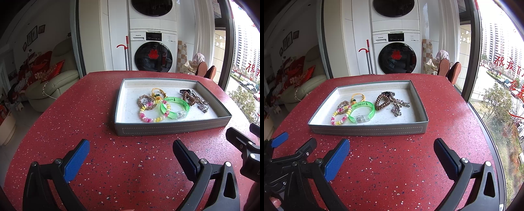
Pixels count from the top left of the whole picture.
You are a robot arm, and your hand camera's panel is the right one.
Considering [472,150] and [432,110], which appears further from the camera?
[432,110]

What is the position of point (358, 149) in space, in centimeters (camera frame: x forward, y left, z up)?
(18.4, 6.6, -7.7)

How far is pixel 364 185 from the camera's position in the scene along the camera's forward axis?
0.410 ft

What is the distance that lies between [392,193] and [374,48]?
137.1 centimetres

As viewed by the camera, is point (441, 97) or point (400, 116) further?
point (441, 97)

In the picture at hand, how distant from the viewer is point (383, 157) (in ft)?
0.552

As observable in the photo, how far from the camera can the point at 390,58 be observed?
116.0 centimetres

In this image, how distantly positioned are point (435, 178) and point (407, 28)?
1351mm

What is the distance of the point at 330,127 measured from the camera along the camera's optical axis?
0.191 metres

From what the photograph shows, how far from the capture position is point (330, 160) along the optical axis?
6.1cm

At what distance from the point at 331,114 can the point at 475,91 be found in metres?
1.251

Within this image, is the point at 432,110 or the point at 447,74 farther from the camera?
the point at 447,74

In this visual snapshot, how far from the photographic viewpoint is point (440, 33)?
2.728 ft

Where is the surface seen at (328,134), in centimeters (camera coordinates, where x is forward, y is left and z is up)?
(20.6, 15.4, -5.7)

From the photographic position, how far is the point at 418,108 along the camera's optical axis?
0.253m

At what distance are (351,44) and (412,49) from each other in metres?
0.773

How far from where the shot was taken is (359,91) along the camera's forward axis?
1.198 feet
